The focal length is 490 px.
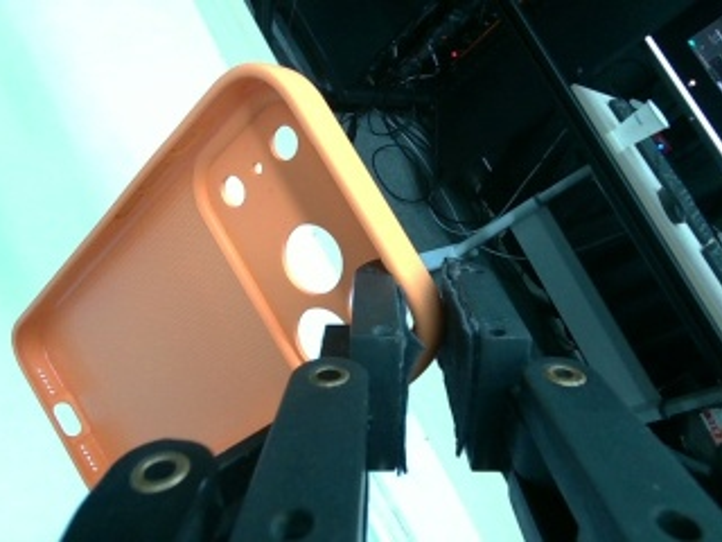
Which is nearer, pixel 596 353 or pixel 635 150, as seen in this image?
pixel 635 150

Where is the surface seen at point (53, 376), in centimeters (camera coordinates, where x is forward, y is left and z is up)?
(16.7, 10.3, -3.5)

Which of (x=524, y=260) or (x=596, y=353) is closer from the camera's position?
(x=596, y=353)

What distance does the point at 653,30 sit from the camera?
1.284m

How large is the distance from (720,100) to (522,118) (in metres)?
0.685

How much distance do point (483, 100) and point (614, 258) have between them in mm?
765

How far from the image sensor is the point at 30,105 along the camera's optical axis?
325 mm

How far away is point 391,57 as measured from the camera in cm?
174.6

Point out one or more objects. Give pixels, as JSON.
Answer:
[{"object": "phone case", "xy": [206, 306]}]

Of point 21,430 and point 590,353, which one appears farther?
point 590,353

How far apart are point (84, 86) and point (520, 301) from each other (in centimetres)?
179.7

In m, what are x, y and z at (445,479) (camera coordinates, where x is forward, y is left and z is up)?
(0.403, -0.071, -0.173)

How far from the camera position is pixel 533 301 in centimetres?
200.1

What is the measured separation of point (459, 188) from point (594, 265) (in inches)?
25.35

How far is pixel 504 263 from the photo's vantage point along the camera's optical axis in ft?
6.355

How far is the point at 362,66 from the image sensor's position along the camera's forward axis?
1.679 metres

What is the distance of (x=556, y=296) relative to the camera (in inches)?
63.87

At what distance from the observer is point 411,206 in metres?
1.805
